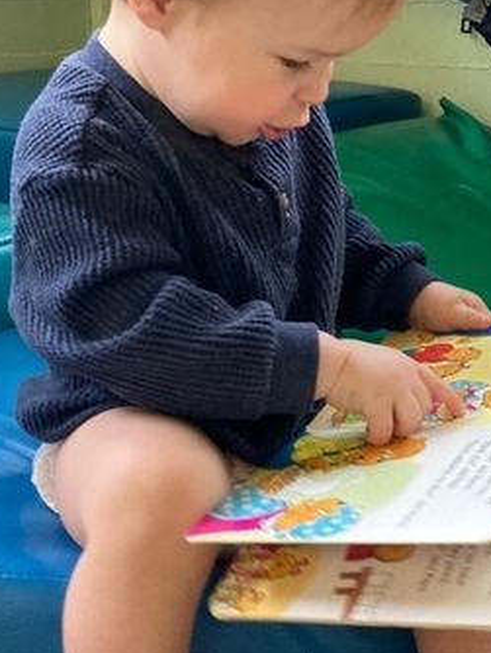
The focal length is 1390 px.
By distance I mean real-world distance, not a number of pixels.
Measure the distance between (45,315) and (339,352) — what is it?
20cm

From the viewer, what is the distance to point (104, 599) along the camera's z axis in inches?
33.4

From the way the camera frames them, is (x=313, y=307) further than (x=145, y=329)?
Yes

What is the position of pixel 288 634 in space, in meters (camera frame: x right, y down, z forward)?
(0.03, 0.20, 0.91)

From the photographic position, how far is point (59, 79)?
0.98m

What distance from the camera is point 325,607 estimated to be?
80 cm

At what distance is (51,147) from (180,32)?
4.5 inches

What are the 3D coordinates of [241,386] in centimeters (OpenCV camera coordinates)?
(0, 4, 88)

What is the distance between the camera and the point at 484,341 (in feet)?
3.63

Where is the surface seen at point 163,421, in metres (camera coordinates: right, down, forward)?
(-0.05, 0.06, 0.91)

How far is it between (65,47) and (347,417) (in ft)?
5.47

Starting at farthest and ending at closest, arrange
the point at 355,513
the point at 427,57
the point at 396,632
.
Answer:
the point at 427,57
the point at 396,632
the point at 355,513

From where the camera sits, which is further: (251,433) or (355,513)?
(251,433)

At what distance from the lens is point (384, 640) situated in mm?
945

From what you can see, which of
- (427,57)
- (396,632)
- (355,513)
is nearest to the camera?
(355,513)

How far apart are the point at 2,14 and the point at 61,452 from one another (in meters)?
1.62

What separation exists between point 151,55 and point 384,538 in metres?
0.38

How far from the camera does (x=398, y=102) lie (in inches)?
85.0

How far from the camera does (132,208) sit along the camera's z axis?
91 centimetres

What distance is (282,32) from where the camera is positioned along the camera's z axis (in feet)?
2.88

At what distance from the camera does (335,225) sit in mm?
1091

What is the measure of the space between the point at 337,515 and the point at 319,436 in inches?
7.4
